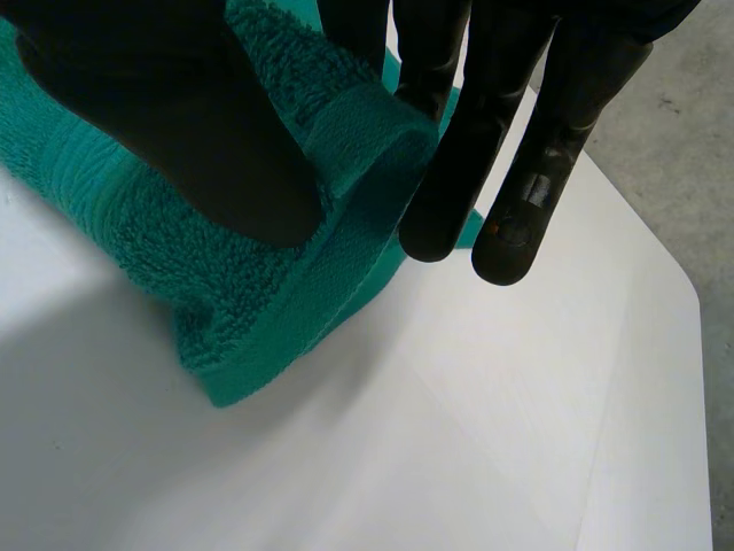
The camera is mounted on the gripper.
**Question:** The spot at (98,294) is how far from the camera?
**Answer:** 15.6 cm.

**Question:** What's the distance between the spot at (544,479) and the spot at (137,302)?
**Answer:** 22.5 cm.

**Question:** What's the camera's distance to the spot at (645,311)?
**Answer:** 46.0 cm.

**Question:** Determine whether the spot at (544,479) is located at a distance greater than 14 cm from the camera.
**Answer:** Yes.

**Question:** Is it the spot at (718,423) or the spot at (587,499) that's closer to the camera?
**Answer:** The spot at (587,499).

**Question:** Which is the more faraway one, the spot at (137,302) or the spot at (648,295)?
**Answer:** The spot at (648,295).

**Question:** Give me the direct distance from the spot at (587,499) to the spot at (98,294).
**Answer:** 27.8 cm.

